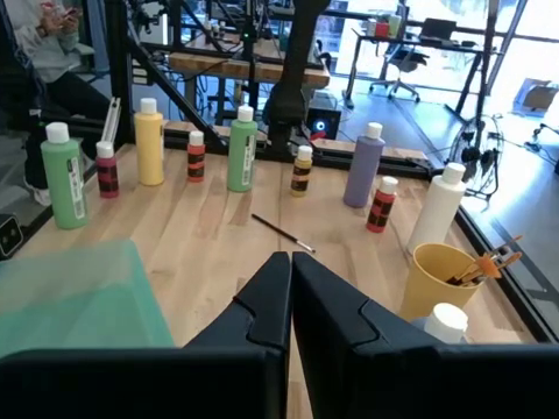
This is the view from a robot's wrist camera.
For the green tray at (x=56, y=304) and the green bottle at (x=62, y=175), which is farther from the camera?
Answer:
The green bottle is further away.
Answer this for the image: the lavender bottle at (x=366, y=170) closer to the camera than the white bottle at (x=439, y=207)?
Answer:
Nope.
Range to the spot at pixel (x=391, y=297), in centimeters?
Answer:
It's about 54.8 cm away.
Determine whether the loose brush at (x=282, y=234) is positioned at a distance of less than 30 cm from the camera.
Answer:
Nope.
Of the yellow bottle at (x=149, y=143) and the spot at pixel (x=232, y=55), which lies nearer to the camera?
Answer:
Looks like the yellow bottle at (x=149, y=143).
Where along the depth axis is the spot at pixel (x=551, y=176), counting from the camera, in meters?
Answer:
Its depth is about 3.260 m.
